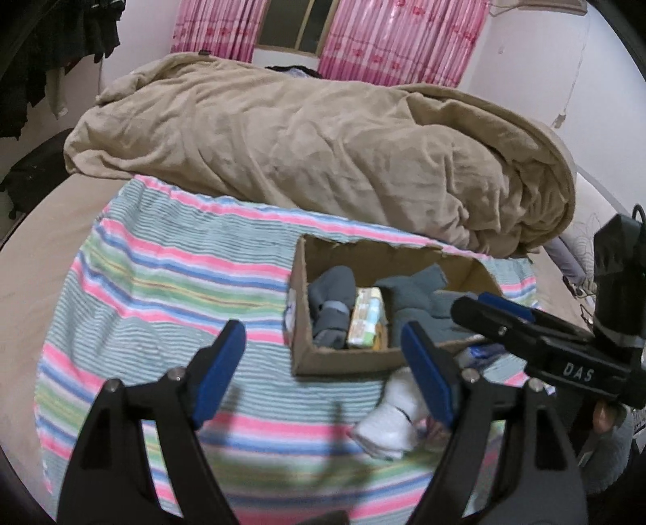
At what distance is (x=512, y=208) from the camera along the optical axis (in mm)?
401

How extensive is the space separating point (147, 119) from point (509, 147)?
0.689 meters

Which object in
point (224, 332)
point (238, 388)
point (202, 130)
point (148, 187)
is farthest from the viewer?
point (202, 130)

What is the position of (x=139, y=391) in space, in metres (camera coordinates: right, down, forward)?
(-0.063, 0.045, 0.060)

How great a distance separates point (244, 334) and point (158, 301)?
0.174m

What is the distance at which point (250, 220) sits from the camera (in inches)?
12.22

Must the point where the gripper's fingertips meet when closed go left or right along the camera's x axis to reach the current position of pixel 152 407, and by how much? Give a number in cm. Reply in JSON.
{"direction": "left", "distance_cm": 5.5}

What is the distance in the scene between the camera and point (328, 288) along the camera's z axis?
0.247 m

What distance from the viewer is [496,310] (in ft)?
0.389

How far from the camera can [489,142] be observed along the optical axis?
0.375 metres

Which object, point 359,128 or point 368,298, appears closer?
point 368,298

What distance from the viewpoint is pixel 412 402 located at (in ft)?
0.539

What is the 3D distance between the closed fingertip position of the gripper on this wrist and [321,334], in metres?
0.077

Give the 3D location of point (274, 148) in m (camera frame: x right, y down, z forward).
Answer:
(-0.074, -0.177, 0.357)

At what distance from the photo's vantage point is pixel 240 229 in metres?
0.299

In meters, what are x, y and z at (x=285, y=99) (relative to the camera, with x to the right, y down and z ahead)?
(-0.077, -0.352, 0.453)

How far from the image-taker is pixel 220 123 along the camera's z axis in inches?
13.40

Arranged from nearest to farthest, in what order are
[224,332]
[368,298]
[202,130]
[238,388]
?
[224,332] → [238,388] → [368,298] → [202,130]

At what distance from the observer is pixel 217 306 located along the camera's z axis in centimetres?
24.7

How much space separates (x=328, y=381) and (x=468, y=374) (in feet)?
0.510

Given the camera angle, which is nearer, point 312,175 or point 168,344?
point 168,344

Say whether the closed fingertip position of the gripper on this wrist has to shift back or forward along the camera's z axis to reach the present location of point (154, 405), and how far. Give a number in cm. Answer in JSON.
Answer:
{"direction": "back", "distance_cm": 7.7}

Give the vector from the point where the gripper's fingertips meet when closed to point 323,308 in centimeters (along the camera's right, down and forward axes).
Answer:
(0.2, 0.9, 9.9)

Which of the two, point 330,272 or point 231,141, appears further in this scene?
point 231,141

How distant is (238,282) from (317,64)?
2662 millimetres

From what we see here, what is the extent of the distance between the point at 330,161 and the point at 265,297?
227mm

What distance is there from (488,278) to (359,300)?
200mm
